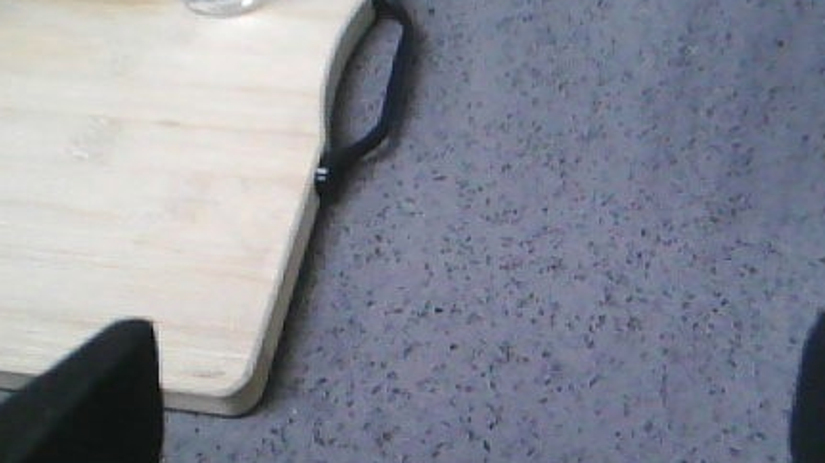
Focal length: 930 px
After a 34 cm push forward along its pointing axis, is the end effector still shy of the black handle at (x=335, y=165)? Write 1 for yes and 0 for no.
0
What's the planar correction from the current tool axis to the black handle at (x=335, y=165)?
left: 55 mm; down: 62 mm
